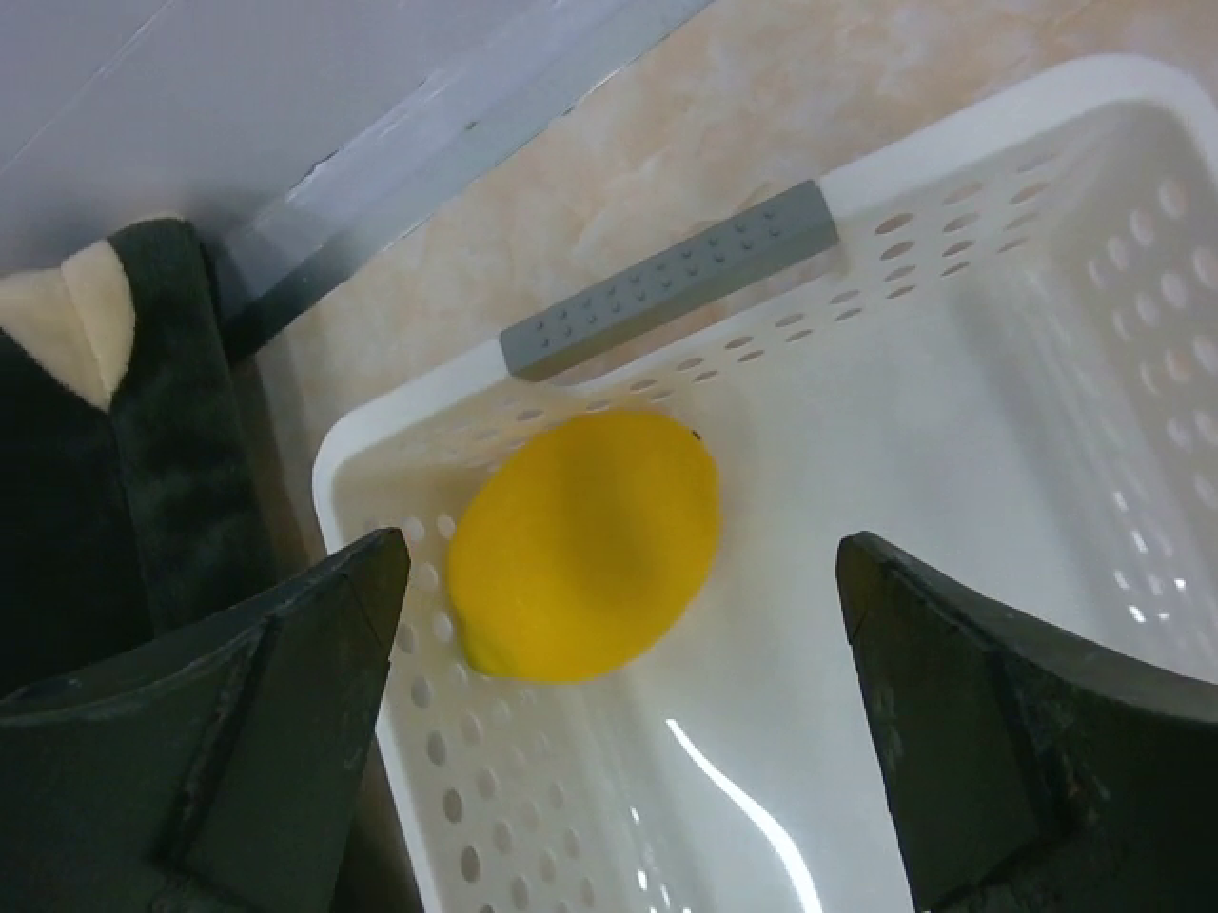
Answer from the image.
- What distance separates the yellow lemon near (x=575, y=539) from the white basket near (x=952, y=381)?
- approximately 0.117 metres
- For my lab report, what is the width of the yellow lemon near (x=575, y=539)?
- approximately 0.077 metres
